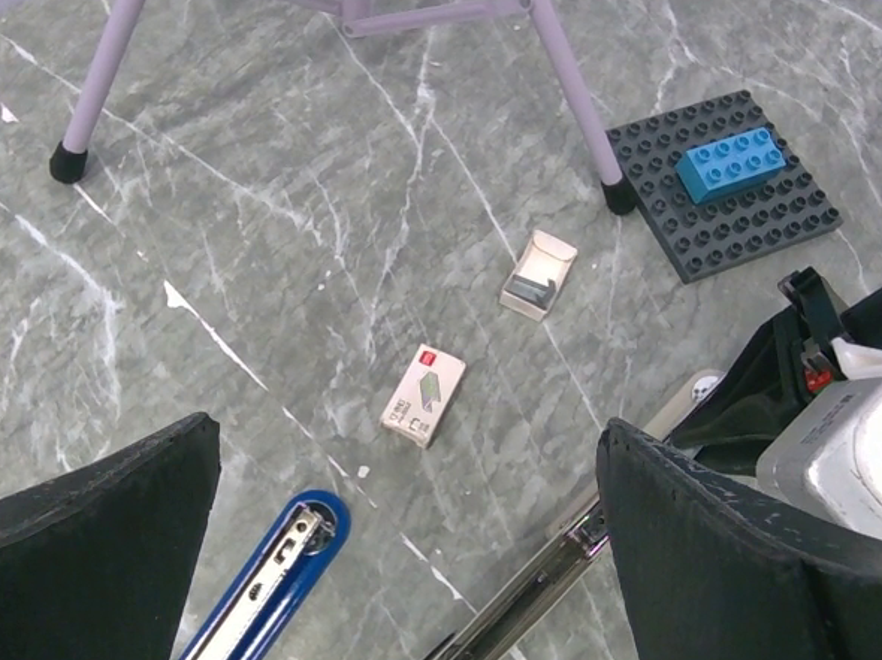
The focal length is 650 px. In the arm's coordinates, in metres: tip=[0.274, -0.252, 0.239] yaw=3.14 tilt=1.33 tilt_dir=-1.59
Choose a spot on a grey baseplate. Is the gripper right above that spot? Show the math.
Grey baseplate: at (713, 235)
Spot straight below the gripper: (396, 560)
Offset right in the image: about 0.208 m
Offset up in the image: about 0.211 m
Image right, in the arm's axes = (cos(yaw), sin(yaw)) = (cos(3.14), sin(3.14)) = (-1.000, 0.002)
Image up, in the arm's axes = (-sin(yaw), cos(yaw)) = (-0.002, -1.000)
Move = offset right * image right + offset up * image up = 0.208 * (-1.000, 0.002) + 0.211 * (-0.002, -1.000) = (-0.208, -0.211) m
New position = tip + move = (0.274, -0.252) + (-0.208, -0.211) = (0.066, -0.463) m
Length of the move = sqrt((-0.208)^2 + (-0.211)^2) = 0.296 m
Lined up (within 0.02 m)? 0.296 >= 0.02, so no
